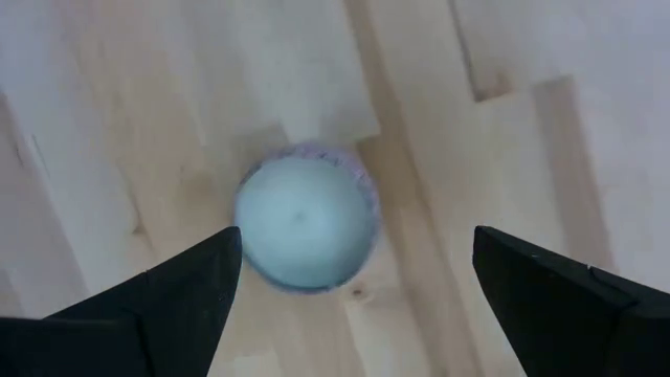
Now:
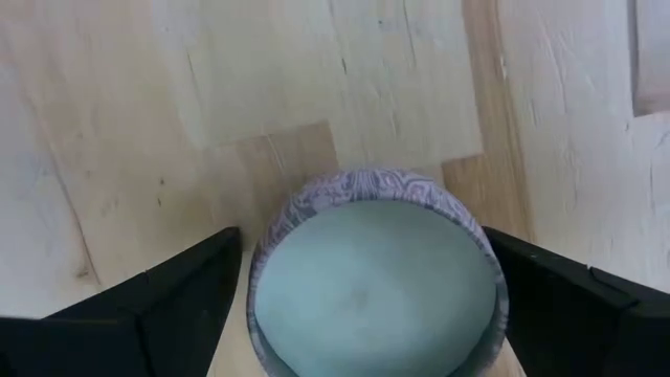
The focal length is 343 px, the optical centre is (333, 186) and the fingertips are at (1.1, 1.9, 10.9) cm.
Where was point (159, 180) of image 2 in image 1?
[180, 168]
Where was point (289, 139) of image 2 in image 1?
[258, 134]
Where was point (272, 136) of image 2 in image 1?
[248, 134]
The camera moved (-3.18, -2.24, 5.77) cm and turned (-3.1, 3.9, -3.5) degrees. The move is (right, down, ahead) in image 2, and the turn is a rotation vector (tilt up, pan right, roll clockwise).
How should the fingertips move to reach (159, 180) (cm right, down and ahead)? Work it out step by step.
Same point in image 1: (180, 168)
Lens distortion: small
Corrected for the turn = (180, 168) rotated by (3.1, -3.9, 3.5) degrees = (152, 138)
Parallax in y = 138 - 180 = -42 px
Pixels from centre = 138 - 186 = -48 px
Depth = (focal length * move down - pixels from centre * move ahead) / parallax = (343 * (-2.24) - (-48) * 5.77) / (-42) = (-768.32 - (-276.96)) / (-42) = -491.36 / (-42) = 11.7 cm
Right of the camera = (x - centre x) * depth / focal length = (159 - 333) * 11.7 / 343 = -5.9 cm
Down from the camera = (y - centre y) * depth / focal length = (180 - 186) * 11.7 / 343 = -0.2 cm
From the fingertips = (right, down, depth) - fingertips = (-5.9, -0.2, 11.7) - (1.1, 1.9, 10.9) = (-7.0, -2.1, 0.8) cm
Would closing now pinch that exact spot? no
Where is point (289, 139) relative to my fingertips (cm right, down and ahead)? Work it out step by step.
Same point in image 1: (258, 134)
Lens distortion: small
Corrected for the turn = (258, 134) rotated by (3.1, -3.9, 3.5) degrees = (236, 108)
Parallax in x = 236 - 289 = -53 px
Pixels from centre = 236 - 333 = -97 px
Depth = (focal length * move right - pixels from centre * move ahead) / parallax = (343 * (-3.18) - (-97) * 5.77) / (-53) = (-1090.74 - (-559.69)) / (-53) = -531.05 / (-53) = 10.0 cm
Right of the camera = (x - centre x) * depth / focal length = (289 - 333) * 10.0 / 343 = -1.3 cm
Down from the camera = (y - centre y) * depth / focal length = (139 - 186) * 10.0 / 343 = -1.4 cm
From the fingertips = (right, down, depth) - fingertips = (-1.3, -1.4, 10.0) - (1.1, 1.9, 10.9) = (-2.4, -3.3, -0.9) cm
Would closing now pinch that exact spot? no
